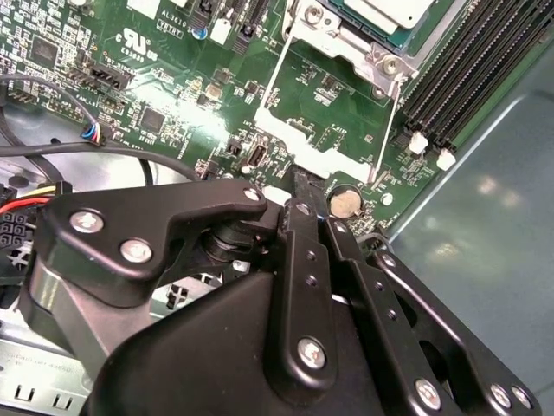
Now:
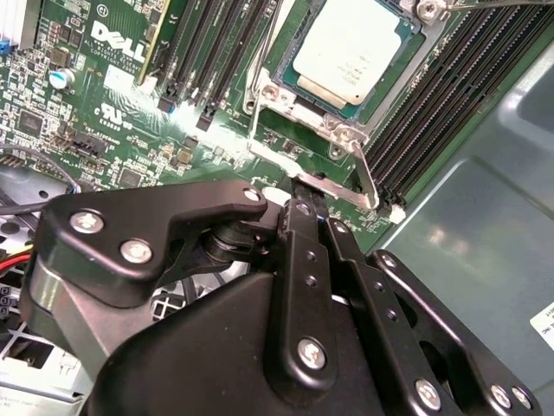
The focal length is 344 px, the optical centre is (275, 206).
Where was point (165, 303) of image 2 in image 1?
hidden
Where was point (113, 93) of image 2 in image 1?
[137, 15]
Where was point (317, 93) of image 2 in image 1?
[366, 14]
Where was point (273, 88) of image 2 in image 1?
[317, 9]
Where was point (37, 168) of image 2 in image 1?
[50, 107]
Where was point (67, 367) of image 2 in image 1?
hidden
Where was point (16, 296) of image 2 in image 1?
[27, 249]
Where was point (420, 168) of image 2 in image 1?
[471, 109]
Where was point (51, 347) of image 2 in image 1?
hidden
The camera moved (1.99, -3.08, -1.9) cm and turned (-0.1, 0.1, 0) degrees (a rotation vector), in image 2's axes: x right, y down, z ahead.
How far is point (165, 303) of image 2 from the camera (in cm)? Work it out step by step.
Same point in image 1: hidden, so can't triangulate
Depth ≈ 24.5 cm
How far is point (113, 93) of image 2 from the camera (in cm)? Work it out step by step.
Same point in image 1: (137, 15)
Lens distortion: small
With the camera's turn undone = (137, 15) rotated by (0.1, -0.1, 0) degrees = (136, 14)
Disparity in y = 14 - 93 = -79 px
Pixels from centre = 14 - 206 = -192 px
Depth = (focal length * move down - pixels from centre * move ahead) / disparity = (344 * (-3.08) - (-192) * (-1.9)) / (-79) = (-1059.52 - 364.8) / (-79) = -1424.32 / (-79) = 18.0 cm
